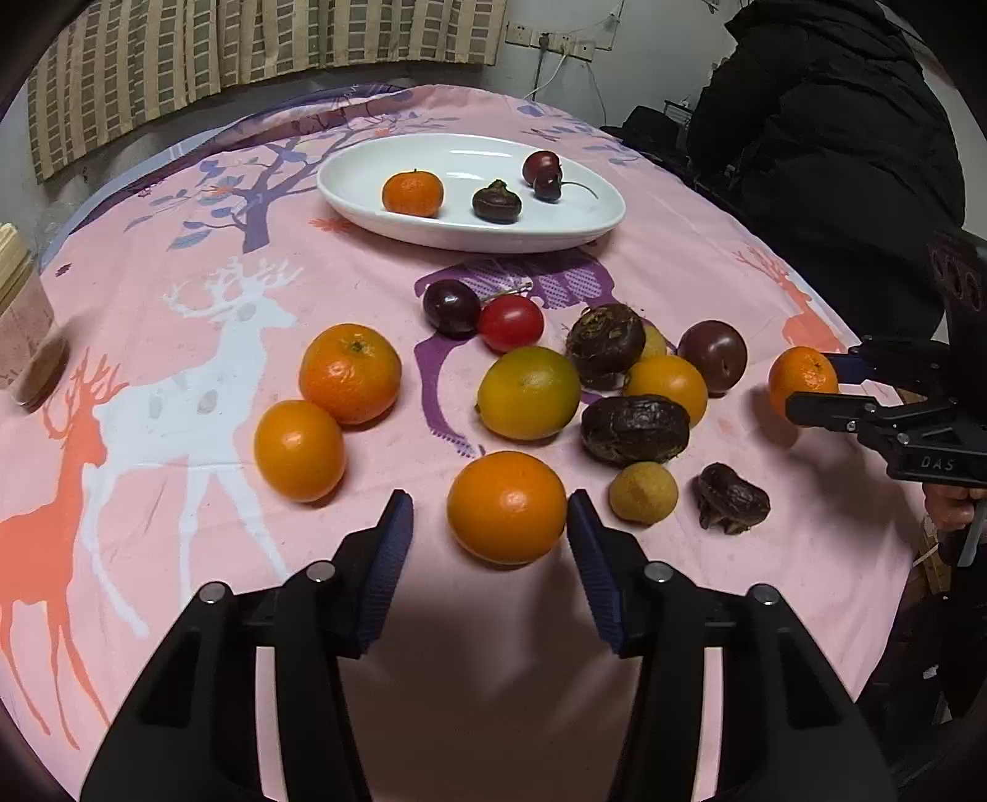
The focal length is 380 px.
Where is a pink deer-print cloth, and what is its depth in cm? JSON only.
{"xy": [193, 296], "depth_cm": 18.3}
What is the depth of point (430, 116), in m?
0.502
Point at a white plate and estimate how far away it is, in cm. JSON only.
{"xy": [467, 163], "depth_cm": 33.0}
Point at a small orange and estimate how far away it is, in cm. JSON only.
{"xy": [505, 508], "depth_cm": 10.5}
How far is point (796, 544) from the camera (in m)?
0.133
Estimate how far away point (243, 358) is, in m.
0.161
